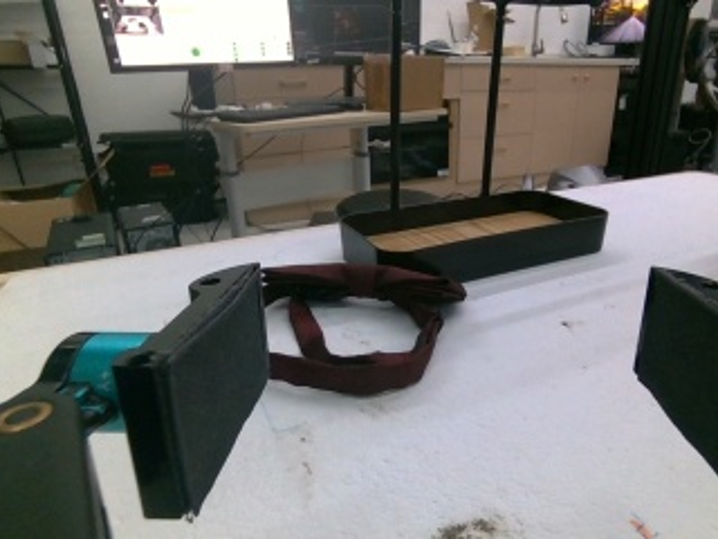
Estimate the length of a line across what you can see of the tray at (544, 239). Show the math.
Real span ≈ 20.2 cm
Edges: (343, 255), (606, 220)
Apparent span = √((606 - 343)² + (255 - 220)²) = 265 px
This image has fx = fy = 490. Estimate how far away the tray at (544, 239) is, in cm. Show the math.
Depth = focal length · real span / apparent span = 490 · 20.2 / 265 = 37.4 cm
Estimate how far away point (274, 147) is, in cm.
234.6
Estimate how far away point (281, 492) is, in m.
0.17
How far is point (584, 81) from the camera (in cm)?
288.5
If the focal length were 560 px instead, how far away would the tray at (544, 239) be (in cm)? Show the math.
Depth = focal length · real span / apparent span = 560 · 20.2 / 265 = 42.7 cm
